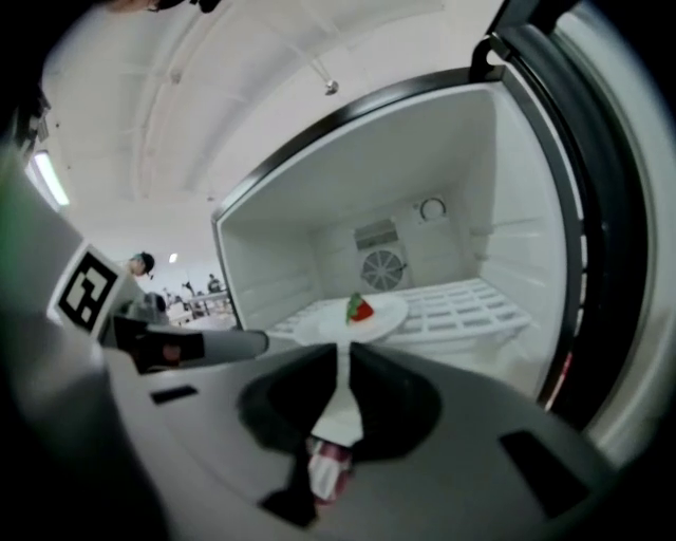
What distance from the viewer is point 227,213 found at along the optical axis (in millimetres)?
193

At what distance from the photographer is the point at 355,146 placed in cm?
12.3

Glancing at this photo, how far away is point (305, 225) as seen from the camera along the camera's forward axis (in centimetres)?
33.4

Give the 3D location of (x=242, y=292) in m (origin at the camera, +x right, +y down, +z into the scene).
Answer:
(-0.157, 0.040, 0.230)

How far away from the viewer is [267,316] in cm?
26.1

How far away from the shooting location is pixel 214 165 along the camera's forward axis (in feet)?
7.731

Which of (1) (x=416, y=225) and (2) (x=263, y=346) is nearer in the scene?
(2) (x=263, y=346)

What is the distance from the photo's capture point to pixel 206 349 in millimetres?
93

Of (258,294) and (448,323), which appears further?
(258,294)

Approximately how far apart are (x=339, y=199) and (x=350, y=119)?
13.5 centimetres

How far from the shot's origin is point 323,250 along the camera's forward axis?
14.76 inches

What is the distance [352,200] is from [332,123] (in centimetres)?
14.6

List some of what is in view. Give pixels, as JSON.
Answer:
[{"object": "red berry", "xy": [361, 310]}]

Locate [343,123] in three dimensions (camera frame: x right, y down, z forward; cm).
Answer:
(0.3, -11.7, 10.3)

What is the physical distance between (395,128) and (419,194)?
18.8cm

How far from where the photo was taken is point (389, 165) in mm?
162

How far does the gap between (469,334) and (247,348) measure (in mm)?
200

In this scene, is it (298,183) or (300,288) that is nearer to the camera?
(298,183)
